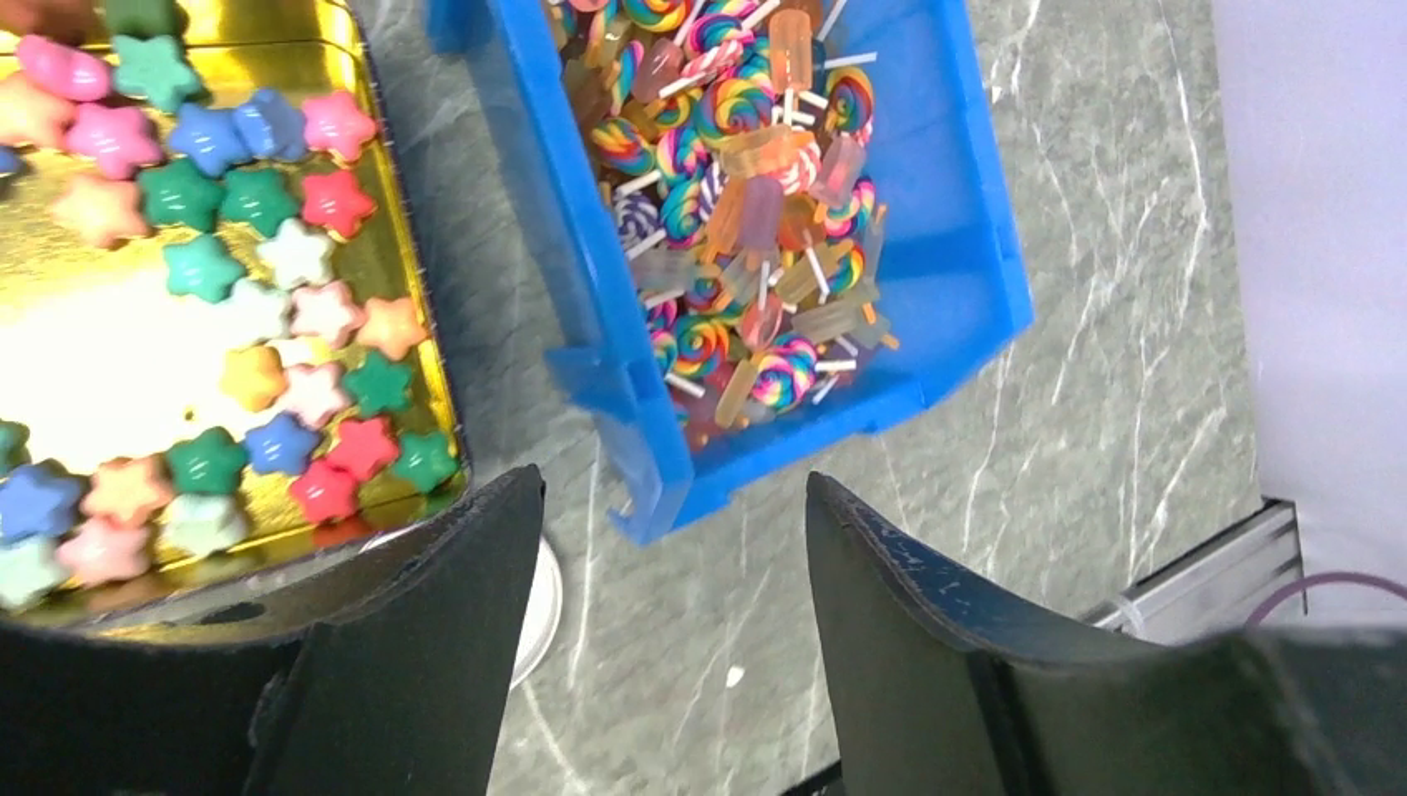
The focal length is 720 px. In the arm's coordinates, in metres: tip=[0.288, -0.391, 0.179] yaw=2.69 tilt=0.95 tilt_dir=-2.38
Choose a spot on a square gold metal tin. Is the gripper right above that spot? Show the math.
Square gold metal tin: pixel (110, 344)
Going straight down, the gripper lands at: (513, 433)
Error right in the picture ≈ -0.133 m
Error up in the picture ≈ 0.032 m
Picture right, in the arm's axes = (cos(yaw), sin(yaw)) = (cos(2.69), sin(2.69)) = (-0.900, 0.436)
Picture up, in the arm's axes = (-sin(yaw), cos(yaw)) = (-0.436, -0.900)
Move = error right * picture right + error up * picture up = -0.133 * (-0.900, 0.436) + 0.032 * (-0.436, -0.900) = (0.106, -0.087) m
Target = tip + move = (0.288, -0.391) + (0.106, -0.087) = (0.394, -0.478) m
Distance to move = sqrt(0.106^2 + (-0.087)^2) = 0.137 m
Lined up (within 0.02 m)? 0.137 >= 0.02, so no
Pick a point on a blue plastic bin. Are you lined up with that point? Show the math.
Blue plastic bin: pixel (954, 302)
Going straight down, the gripper lands at: (513, 433)
Error right in the picture ≈ 0.148 m
Error up in the picture ≈ 0.054 m
Picture right, in the arm's axes = (cos(yaw), sin(yaw)) = (cos(2.69), sin(2.69)) = (-0.900, 0.436)
Picture up, in the arm's axes = (-sin(yaw), cos(yaw)) = (-0.436, -0.900)
Move = error right * picture right + error up * picture up = 0.148 * (-0.900, 0.436) + 0.054 * (-0.436, -0.900) = (-0.157, 0.016) m
Target = tip + move = (0.288, -0.391) + (-0.157, 0.016) = (0.131, -0.375) m
Distance to move = sqrt((-0.157)^2 + 0.016^2) = 0.158 m
Lined up (within 0.02 m)? 0.158 >= 0.02, so no
